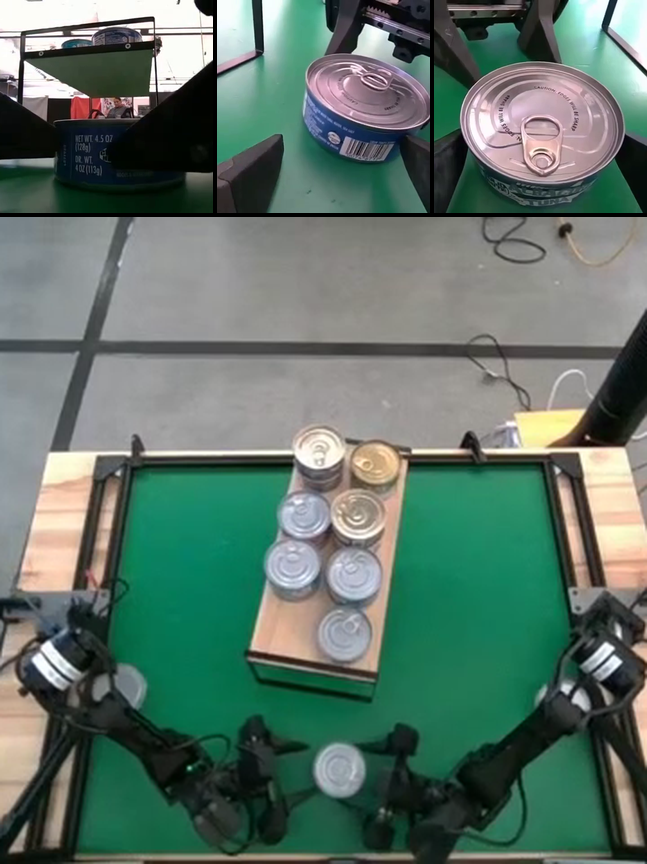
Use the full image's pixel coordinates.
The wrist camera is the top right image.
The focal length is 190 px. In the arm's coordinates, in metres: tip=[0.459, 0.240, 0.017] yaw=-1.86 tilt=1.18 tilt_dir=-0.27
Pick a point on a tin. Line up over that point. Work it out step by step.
Tin: pixel (540, 133)
Spot straight below the gripper: (545, 139)
Offset right in the image: about -0.003 m
Offset up in the image: about -0.007 m (measured in the arm's xy plane; from this camera angle, the point appears above the landing spot)
Image right, in the arm's axes = (cos(yaw), sin(yaw)) = (cos(-1.86), sin(-1.86)) = (-0.285, -0.958)
Image up, in the arm's axes = (-sin(yaw), cos(yaw)) = (0.958, -0.285)
Move = offset right * image right + offset up * image up = -0.003 * (-0.285, -0.958) + (-0.007) * (0.958, -0.285) = (-0.006, 0.005) m
Target = tip + move = (0.459, 0.240) + (-0.006, 0.005) = (0.453, 0.245) m
Distance to move = sqrt((-0.006)^2 + 0.005^2) = 0.008 m
Lined up before the move (within 0.02 m)? 0.008 < 0.02, so yes
